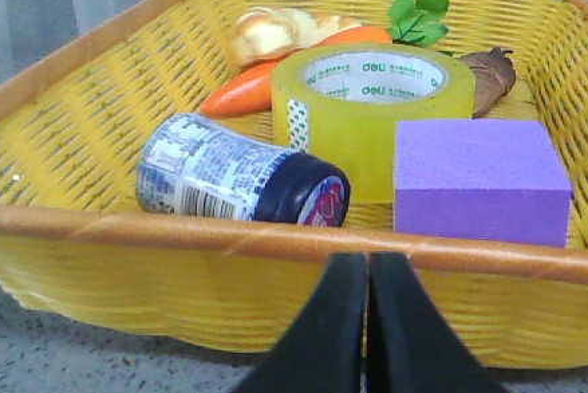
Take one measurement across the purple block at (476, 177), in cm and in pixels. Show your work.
True size ≈ 6.0 cm
Opposite edges: (394, 170), (572, 186)
Size in the image = √((572 - 394)² + (186 - 170)²) = 179 px
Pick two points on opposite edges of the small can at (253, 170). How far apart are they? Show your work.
True size ≈ 8.6 cm
Opposite edges: (141, 160), (348, 180)
Size in the image = √((348 - 141)² + (180 - 160)²) = 208 px
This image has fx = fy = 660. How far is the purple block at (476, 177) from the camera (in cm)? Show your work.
Distance from the camera = focal length · true size / size in the image = 660 · 6.0 / 179 = 22.1 cm
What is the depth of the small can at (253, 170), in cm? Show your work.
Distance from the camera = focal length · true size / size in the image = 660 · 8.6 / 208 = 27.3 cm
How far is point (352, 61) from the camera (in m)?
0.391
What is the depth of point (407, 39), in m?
0.480
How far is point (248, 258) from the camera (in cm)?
18.5
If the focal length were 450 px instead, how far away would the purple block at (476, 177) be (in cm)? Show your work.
Distance from the camera = focal length · true size / size in the image = 450 · 6.0 / 179 = 15.1 cm
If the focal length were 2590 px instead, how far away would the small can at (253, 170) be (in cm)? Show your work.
Distance from the camera = focal length · true size / size in the image = 2590 · 8.6 / 208 = 107.1 cm
